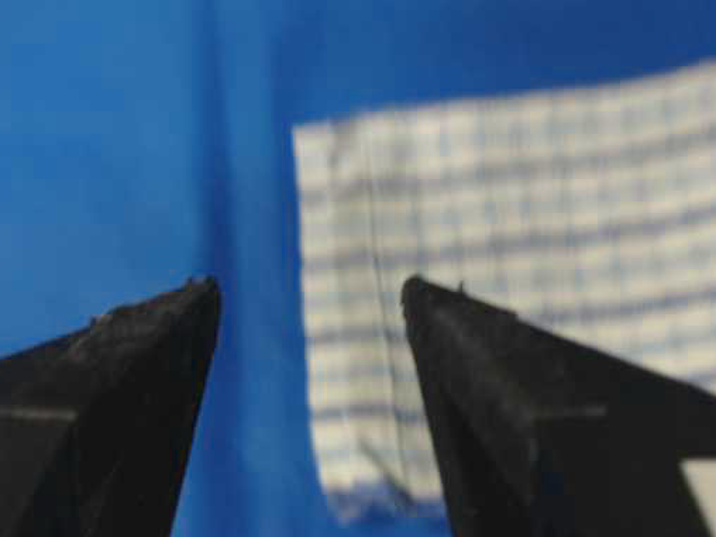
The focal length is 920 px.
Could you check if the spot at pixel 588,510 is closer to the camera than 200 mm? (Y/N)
Y

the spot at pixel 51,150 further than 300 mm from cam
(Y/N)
Y

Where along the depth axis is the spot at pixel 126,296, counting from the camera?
Around 337 mm

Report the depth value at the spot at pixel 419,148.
Around 334 mm

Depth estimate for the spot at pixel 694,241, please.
Around 307 mm

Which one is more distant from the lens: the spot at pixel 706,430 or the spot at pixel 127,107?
The spot at pixel 127,107

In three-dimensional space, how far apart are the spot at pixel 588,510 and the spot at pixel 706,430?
Around 14 mm

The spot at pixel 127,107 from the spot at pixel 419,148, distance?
Around 121 mm

